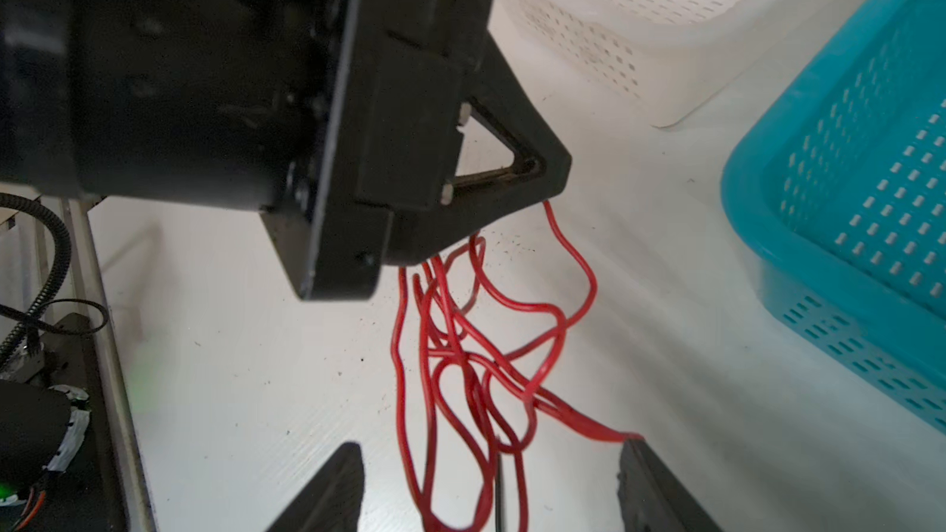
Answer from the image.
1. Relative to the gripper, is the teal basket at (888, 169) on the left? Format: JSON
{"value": false}
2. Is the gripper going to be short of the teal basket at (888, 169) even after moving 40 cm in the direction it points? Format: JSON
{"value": false}
